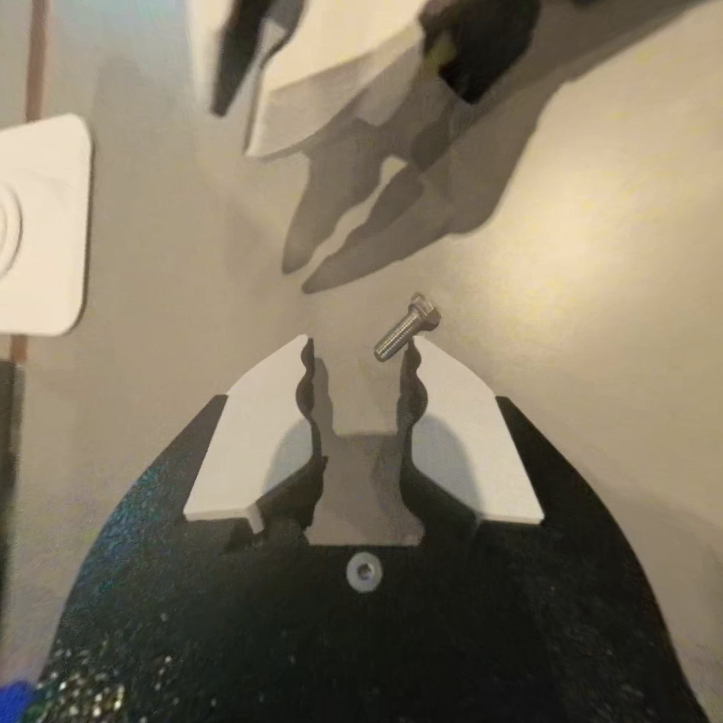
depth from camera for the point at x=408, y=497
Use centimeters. 7.6 cm
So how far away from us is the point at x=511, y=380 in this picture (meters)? 0.147 m
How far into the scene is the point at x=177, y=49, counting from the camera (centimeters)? 20.7 cm
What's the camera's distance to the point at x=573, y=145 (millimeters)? 139 mm
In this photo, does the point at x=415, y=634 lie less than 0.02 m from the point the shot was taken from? no
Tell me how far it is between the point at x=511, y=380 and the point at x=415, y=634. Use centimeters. 12.6 cm
